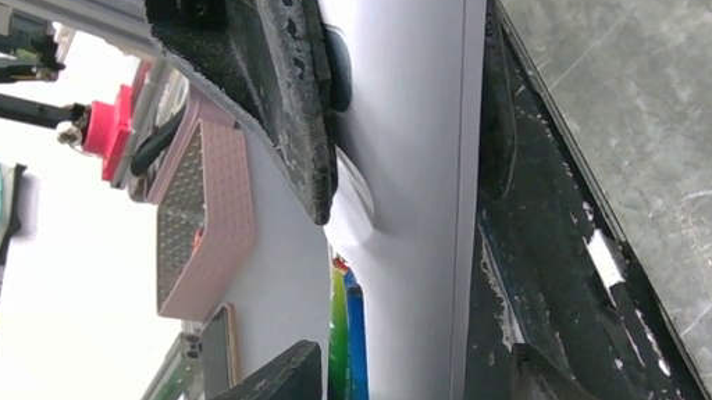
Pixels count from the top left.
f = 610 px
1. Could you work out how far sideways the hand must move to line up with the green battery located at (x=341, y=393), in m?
Left 0.015 m.
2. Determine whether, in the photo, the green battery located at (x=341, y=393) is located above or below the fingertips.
Below.
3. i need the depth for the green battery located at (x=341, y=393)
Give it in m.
Approximately 0.133 m.
